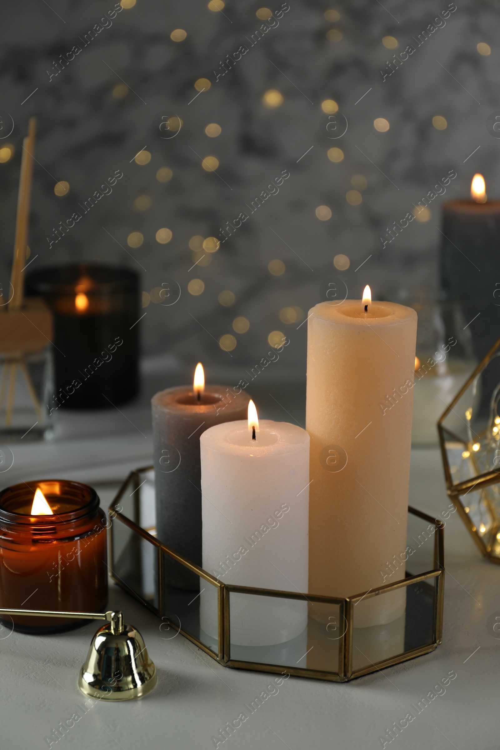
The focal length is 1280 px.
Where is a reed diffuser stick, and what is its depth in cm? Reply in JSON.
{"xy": [23, 216], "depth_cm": 111.4}
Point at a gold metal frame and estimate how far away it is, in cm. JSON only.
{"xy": [230, 588], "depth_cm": 74.9}
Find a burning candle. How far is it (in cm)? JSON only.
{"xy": [360, 448], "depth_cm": 77.7}
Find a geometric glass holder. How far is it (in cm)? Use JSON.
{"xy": [228, 599], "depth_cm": 75.6}
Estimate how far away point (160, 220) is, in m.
1.348
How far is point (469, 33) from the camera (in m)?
1.284
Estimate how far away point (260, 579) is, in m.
0.769
